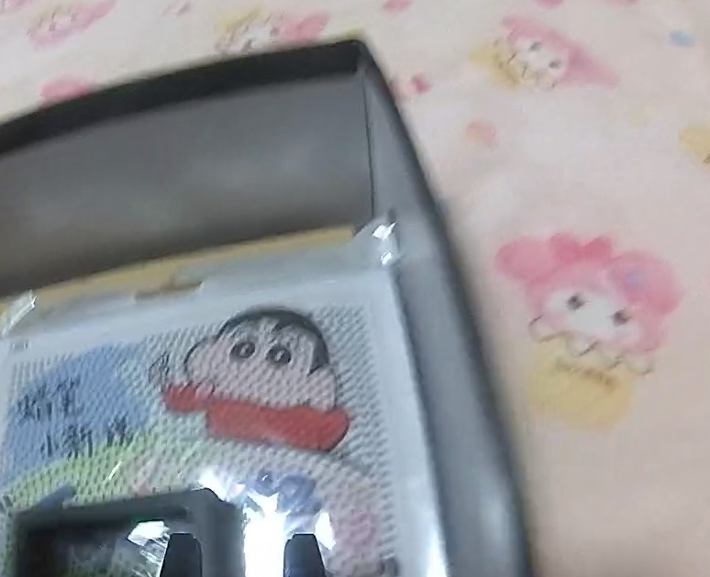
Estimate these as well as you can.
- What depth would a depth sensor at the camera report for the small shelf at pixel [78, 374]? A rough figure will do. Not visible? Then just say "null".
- null
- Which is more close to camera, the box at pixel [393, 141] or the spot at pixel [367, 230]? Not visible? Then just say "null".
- The box at pixel [393, 141]
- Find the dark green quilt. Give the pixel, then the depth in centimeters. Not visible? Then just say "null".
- null
